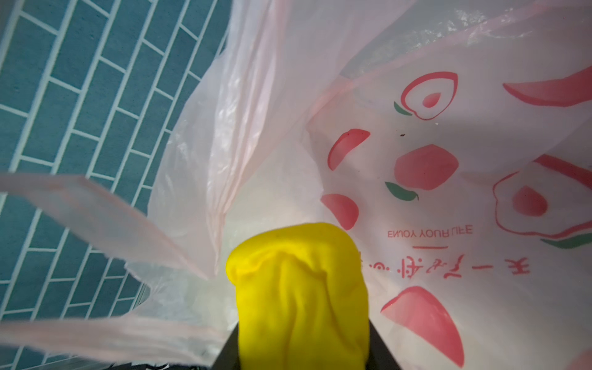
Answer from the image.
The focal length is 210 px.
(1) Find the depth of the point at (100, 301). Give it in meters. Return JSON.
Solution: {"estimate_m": 0.489}
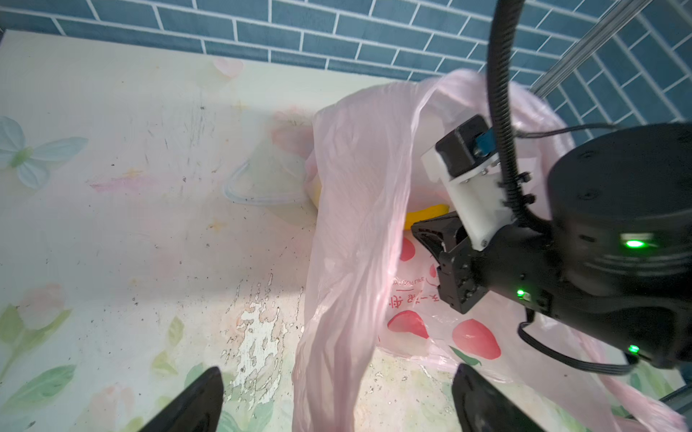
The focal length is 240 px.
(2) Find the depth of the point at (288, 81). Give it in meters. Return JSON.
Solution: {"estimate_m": 0.493}
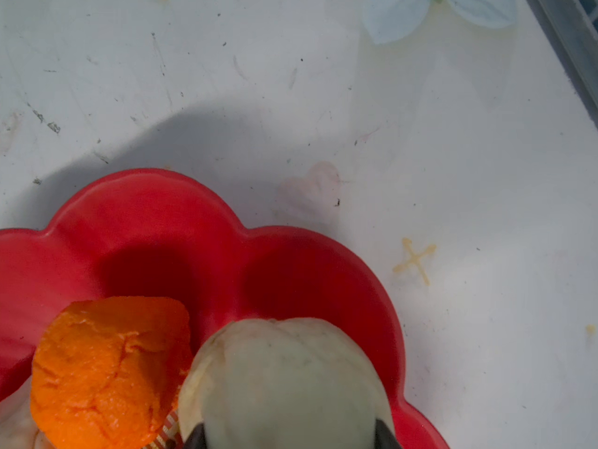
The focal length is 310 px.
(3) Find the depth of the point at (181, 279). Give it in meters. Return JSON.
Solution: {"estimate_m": 0.159}
